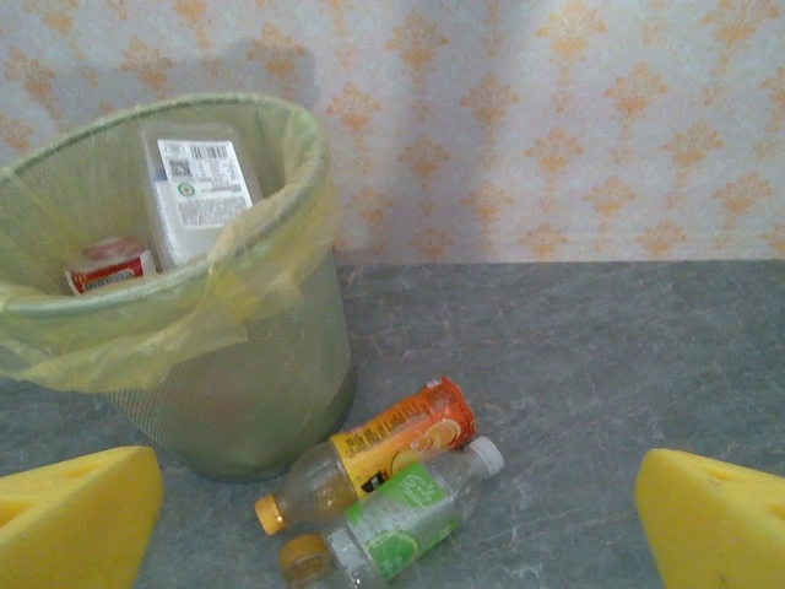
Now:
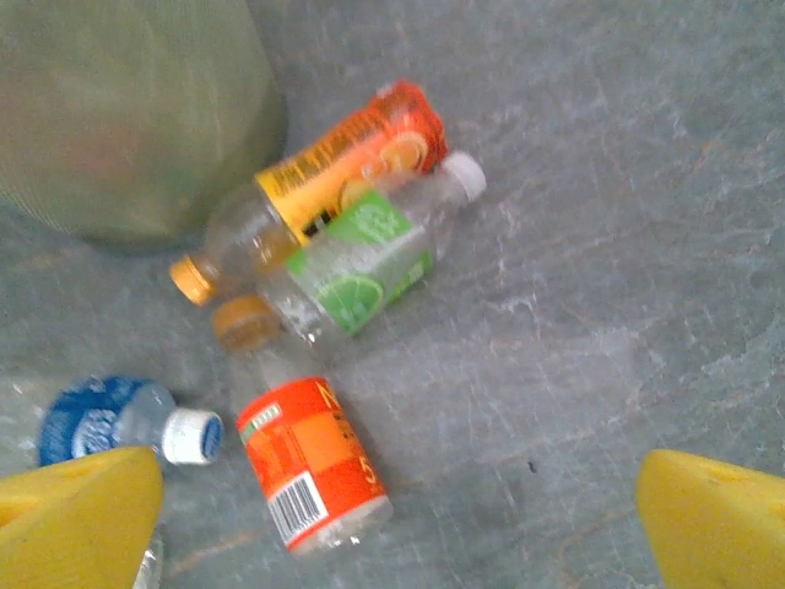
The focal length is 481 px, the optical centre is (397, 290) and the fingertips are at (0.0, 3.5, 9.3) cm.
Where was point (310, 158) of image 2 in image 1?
[374, 430]
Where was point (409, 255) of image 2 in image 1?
[440, 519]
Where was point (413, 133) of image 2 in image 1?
[451, 420]
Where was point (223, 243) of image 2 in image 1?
[300, 487]
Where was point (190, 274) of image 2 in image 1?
[270, 509]
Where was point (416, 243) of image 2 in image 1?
[447, 509]
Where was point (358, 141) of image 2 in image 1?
[410, 421]
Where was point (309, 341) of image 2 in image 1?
[356, 583]
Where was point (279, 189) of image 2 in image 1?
[348, 451]
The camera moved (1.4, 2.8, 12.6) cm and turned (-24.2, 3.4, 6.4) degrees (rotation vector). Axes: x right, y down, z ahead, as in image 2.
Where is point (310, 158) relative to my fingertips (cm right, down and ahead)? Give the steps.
Same point in image 1: (374, 430)
Lens distortion: small
Without the rotation = (374, 430) rotated by (24.2, -3.4, -6.4) degrees = (350, 226)
Shift in y = 226 − 158 = 68 px
Pixels from centre = 226 − 290 = -64 px
Depth = (focal length × move down − pixels from centre × move ahead) ÷ shift = (481 × 2.8 − (-64) × 12.6) ÷ 68 = (1346.8 − (-806.4)) ÷ 68 = 2153.2 ÷ 68 = 31.7 cm
Right of the camera = (x − centre x) × depth ÷ focal length = (310 − 397) × 31.7 ÷ 481 = -5.7 cm
Down from the camera = (y − centre y) × depth ÷ focal length = (158 − 290) × 31.7 ÷ 481 = -8.7 cm
Offset = (right, down, depth) − fingertips = (-5.7, -8.7, 31.7) − (0.0, 3.5, 9.3) = (-5.7, -12.2, 22.4) cm
If I closed now, would that point be between the fingertips? no
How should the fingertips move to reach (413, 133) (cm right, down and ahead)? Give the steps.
Same point in image 1: (451, 420)
Lens distortion: small
Without the rotation = (451, 420) rotated by (24.2, -3.4, -6.4) degrees = (424, 208)
Shift in y = 208 − 133 = 75 px
Pixels from centre = 208 − 290 = -82 px
Depth = (focal length × move down − pixels from centre × move ahead) ÷ shift = (481 × 2.8 − (-82) × 12.6) ÷ 75 = (1346.8 − (-1033.2)) ÷ 75 = 2380 ÷ 75 = 31.7 cm
Right of the camera = (x − centre x) × depth ÷ focal length = (413 − 397) × 31.7 ÷ 481 = 1.1 cm
Down from the camera = (y − centre y) × depth ÷ focal length = (133 − 290) × 31.7 ÷ 481 = -10.3 cm
Offset = (right, down, depth) − fingertips = (1.1, -10.3, 31.7) − (0.0, 3.5, 9.3) = (1.1, -13.8, 22.4) cm
If I closed now, would that point be between the fingertips? no
